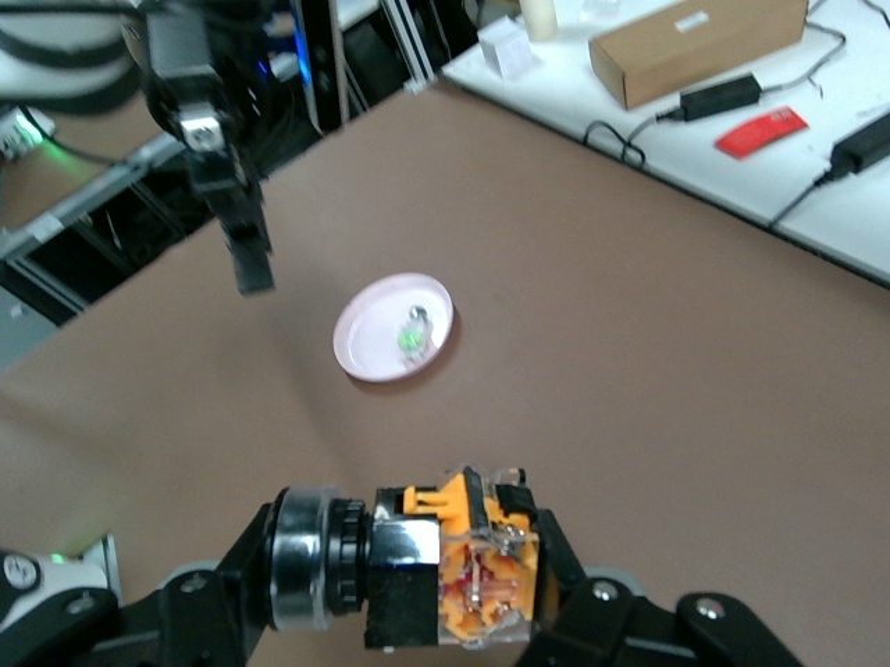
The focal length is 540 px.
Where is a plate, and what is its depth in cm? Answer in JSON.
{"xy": [369, 327], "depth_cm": 82.8}
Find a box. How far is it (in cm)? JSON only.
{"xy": [693, 40], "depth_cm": 88.7}
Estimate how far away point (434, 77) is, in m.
1.240
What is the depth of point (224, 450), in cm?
78.5
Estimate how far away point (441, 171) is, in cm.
102.1
